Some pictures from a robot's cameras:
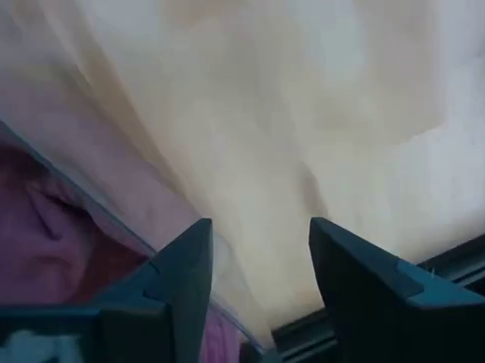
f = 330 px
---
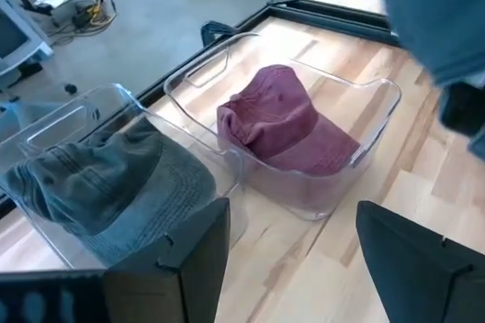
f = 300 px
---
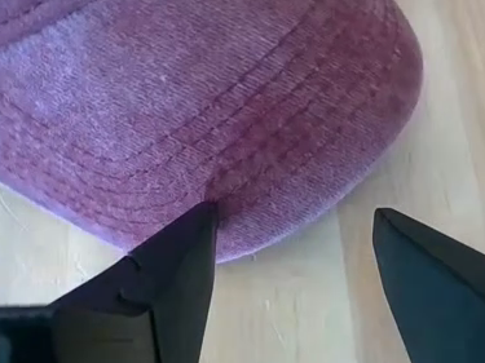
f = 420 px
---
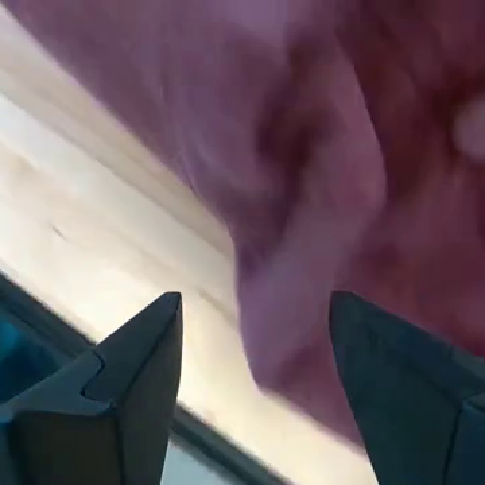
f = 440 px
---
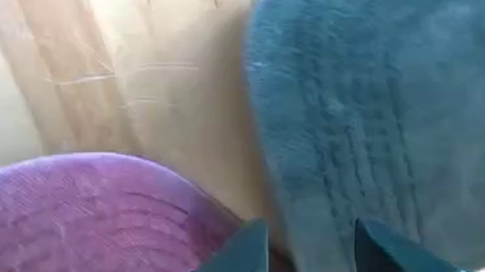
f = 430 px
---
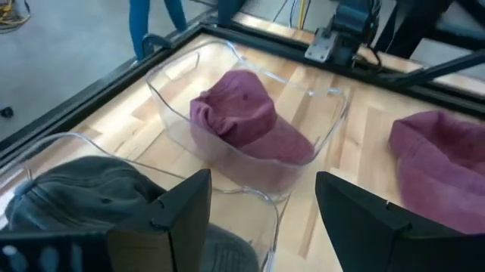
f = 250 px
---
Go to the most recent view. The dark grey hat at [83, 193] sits nineteen centimetres from the gripper's fingertips.
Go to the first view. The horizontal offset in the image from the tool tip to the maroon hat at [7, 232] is twelve centimetres left.
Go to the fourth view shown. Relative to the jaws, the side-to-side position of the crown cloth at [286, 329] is one centimetre right.
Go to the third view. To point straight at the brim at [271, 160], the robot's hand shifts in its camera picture up.
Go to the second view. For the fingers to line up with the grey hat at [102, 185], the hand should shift eighteen centimetres left.
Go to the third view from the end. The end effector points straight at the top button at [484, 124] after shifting seven centimetres right and four centimetres up.
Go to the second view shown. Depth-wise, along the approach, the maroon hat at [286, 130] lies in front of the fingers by twenty-five centimetres.
